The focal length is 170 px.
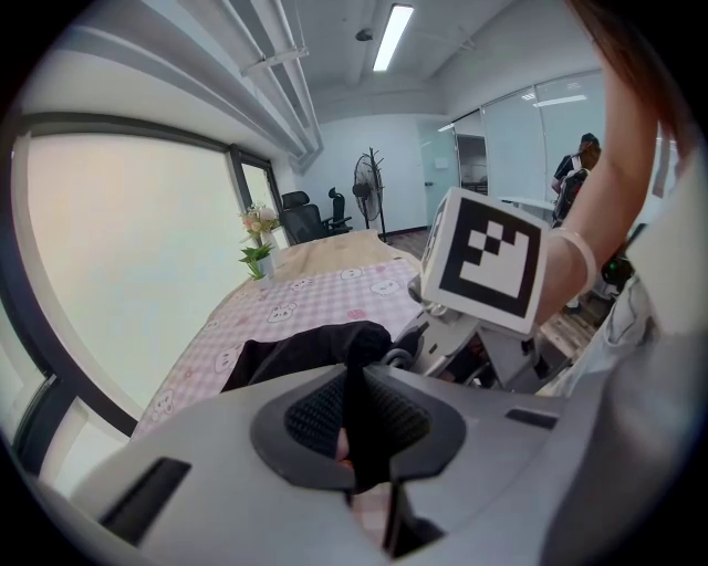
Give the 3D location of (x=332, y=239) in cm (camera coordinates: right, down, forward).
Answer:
(-14.2, -29.5, 110.2)

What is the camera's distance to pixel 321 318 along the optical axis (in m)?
0.392

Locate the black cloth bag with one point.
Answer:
(304, 354)

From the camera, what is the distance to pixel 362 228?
336.6cm

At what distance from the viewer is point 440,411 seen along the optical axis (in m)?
0.049

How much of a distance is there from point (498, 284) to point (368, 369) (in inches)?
3.43

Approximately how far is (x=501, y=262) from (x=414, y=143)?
3.998 meters

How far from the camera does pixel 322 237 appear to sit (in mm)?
1988

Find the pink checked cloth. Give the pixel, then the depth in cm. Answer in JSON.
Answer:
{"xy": [332, 292], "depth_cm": 49.3}

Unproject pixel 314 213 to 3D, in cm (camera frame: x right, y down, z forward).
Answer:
(-47.0, -83.9, 191.0)

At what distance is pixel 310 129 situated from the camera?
5.812ft

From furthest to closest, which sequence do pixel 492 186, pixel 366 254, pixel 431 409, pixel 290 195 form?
pixel 492 186, pixel 290 195, pixel 366 254, pixel 431 409

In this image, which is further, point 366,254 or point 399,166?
point 399,166

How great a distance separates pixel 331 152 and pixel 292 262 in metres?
3.075

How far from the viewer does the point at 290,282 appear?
0.616 metres

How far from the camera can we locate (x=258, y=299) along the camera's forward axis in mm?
548

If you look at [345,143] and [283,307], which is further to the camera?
[345,143]

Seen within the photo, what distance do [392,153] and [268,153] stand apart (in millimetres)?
2335

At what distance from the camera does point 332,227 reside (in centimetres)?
248.0
